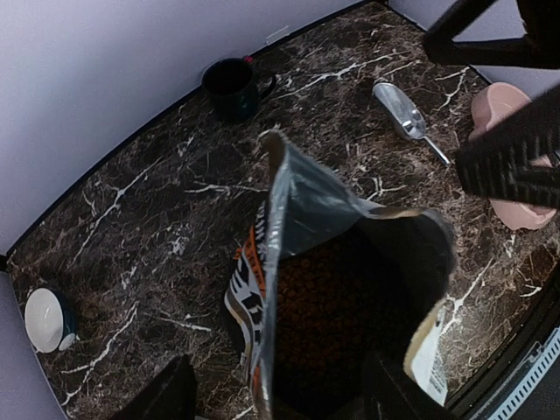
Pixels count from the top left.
From where the picture was taken, pixel <120, 125> is about 52.7 cm away.
A straight line from pixel <179, 232> to pixel <389, 65> would be 51.8 cm long.
Seen from the camera, pixel <294, 126> lies at a depth of 50.8 cm.
Of pixel <389, 65> and pixel <171, 260>, the one farther from the camera is pixel <389, 65>.
Seen from the camera, of pixel <133, 132> and pixel <320, 395> the further one is pixel <133, 132>.
Measured from the camera, pixel <179, 232> is 46.9 cm away.
From pixel <120, 125> to pixel <133, 132> it is 3.9 cm.
